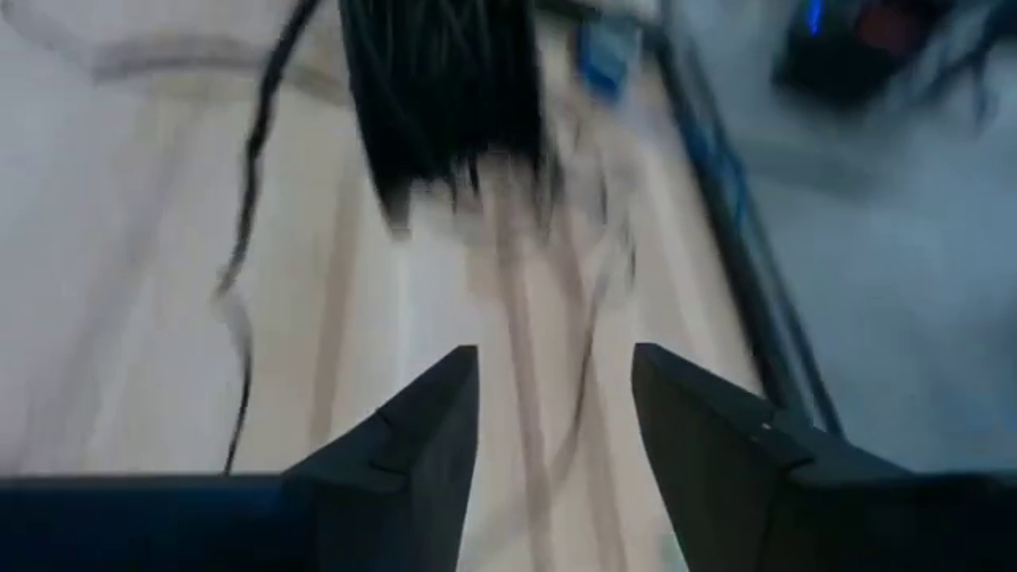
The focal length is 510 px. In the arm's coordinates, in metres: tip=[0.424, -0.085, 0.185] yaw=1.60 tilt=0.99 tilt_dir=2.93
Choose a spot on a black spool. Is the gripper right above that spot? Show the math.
Black spool: at (439, 53)
Spot straight below the gripper: (400, 514)
Gap right in the image: about -0.037 m (as if seen from straight overhead; perspective puts the point's pixel right of the landing spot)
Gap up in the image: about 0.050 m
Image right, in the arm's axes = (cos(yaw), sin(yaw)) = (cos(1.60), sin(1.60)) = (-0.029, 1.000)
Image up, in the arm's axes = (-sin(yaw), cos(yaw)) = (-1.000, -0.029)
Move = gap right * image right + gap up * image up = -0.037 * (-0.029, 1.000) + 0.050 * (-1.000, -0.029) = (-0.049, -0.038) m
New position = tip + move = (0.424, -0.085) + (-0.049, -0.038) = (0.375, -0.123) m
Length of the move = sqrt((-0.049)^2 + (-0.038)^2) = 0.062 m
Lined up (within 0.02 m)? 0.062 >= 0.02, so no
